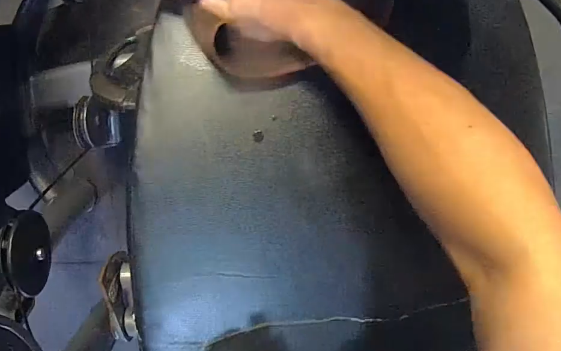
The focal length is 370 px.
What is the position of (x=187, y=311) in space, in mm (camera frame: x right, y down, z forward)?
(-92, 125, 326)

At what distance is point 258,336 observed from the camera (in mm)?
330

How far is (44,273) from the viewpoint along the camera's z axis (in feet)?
1.529

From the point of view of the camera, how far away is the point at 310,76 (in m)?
0.338

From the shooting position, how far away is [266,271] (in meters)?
0.328

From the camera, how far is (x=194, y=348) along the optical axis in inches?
12.90

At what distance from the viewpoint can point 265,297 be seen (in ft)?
1.080

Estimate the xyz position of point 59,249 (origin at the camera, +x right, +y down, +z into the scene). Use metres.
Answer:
(-0.628, 0.177, 0.888)

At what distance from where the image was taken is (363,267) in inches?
13.28

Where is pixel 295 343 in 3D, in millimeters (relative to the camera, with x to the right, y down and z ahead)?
(11, 161, 333)

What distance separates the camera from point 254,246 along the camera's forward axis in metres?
0.328

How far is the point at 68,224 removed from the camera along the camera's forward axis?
90.3 centimetres
